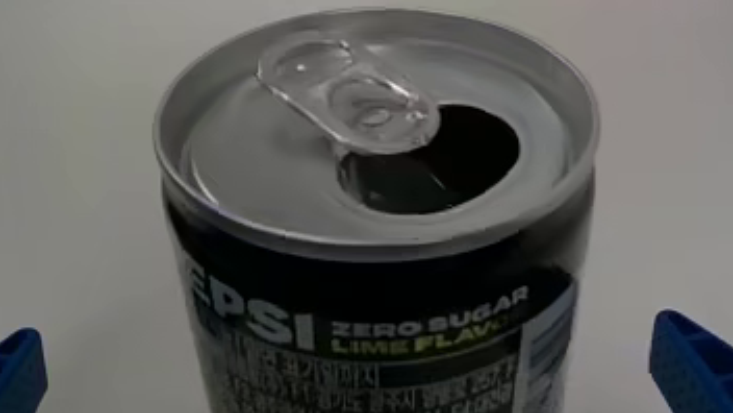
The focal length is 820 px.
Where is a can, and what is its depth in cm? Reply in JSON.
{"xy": [382, 270], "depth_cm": 7.8}
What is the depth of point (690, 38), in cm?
33.2
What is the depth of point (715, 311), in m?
0.204
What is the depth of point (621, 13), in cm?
35.3
